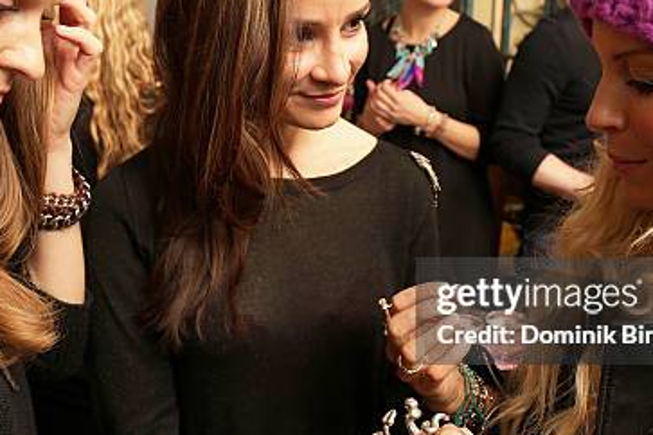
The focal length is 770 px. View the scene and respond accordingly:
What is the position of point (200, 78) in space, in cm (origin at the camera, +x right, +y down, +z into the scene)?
(-17, -19, 105)

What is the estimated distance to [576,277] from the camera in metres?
1.05

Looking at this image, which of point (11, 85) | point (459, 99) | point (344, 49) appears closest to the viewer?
point (11, 85)

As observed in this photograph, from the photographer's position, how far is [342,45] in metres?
1.07

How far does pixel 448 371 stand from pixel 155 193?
483 mm

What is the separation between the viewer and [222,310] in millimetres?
1096

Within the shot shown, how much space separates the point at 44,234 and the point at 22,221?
2.2 inches

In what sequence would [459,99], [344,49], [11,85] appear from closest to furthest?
[11,85], [344,49], [459,99]

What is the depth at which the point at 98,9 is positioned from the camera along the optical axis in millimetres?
1914

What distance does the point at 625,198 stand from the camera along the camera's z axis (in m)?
1.02

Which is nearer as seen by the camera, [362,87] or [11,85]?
[11,85]

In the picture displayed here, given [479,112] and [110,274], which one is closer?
[110,274]

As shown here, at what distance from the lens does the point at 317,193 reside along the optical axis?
115cm

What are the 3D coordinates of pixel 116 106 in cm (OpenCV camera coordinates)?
(-52, -27, 190)

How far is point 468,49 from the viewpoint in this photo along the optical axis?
2.45 m

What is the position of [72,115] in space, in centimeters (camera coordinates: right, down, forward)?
(-37, -15, 113)

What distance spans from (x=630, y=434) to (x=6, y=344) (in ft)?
2.43

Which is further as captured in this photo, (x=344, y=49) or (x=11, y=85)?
(x=344, y=49)

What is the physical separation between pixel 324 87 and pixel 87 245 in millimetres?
415

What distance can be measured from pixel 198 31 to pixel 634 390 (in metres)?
0.70

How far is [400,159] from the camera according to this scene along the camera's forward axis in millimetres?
1244

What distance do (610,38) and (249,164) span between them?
0.49 metres

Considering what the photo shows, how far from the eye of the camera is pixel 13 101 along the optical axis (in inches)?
39.7
